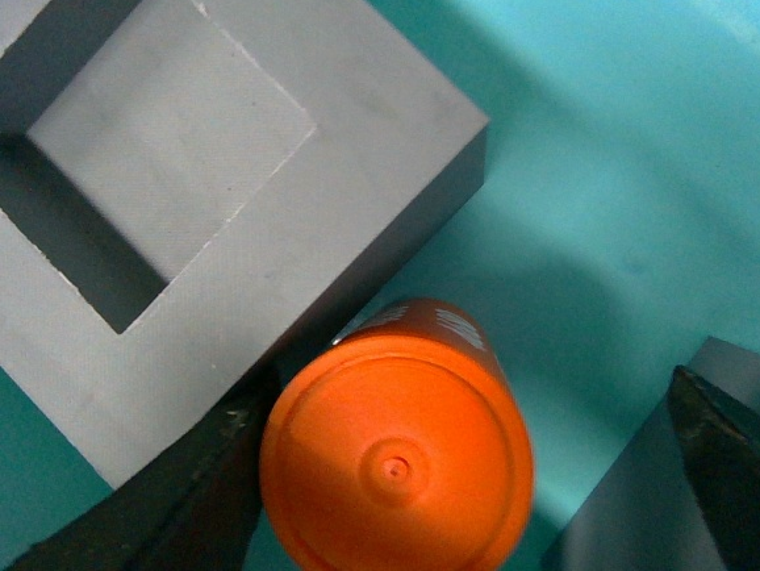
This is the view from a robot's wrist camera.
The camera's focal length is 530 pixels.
Input: distance camera the upright cylinder near (395,459)
Output: 0.084 metres
Input: fingers to the square-recess cube near (197,191) how far
Output: 0.062 metres
Input: is the upright cylinder near (395,459) more right than the gripper fingers
Output: No
